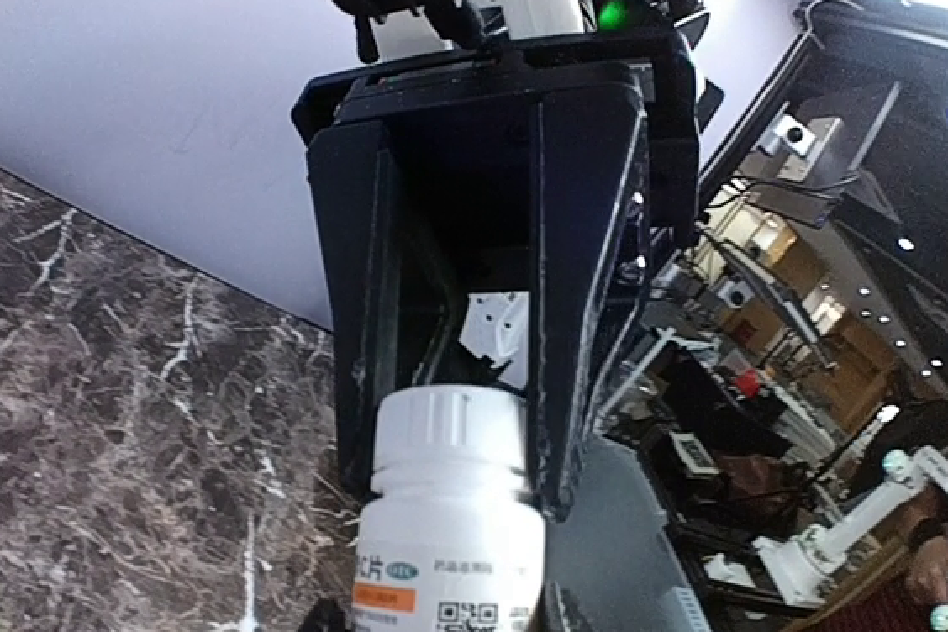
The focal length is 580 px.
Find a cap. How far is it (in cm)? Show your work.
Location: (439, 421)
Opposite edges: (377, 427), (523, 428)
Span in pixels = √((523 - 377)² + (428 - 427)²) = 146 px
Actual span ≈ 2.5 cm
Depth = focal length × actual span / span in pixels = 580 × 2.5 / 146 = 9.9 cm
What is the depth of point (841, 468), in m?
2.75
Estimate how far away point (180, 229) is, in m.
0.70
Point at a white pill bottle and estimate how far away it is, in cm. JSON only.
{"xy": [447, 589], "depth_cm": 7.8}
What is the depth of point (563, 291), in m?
0.10
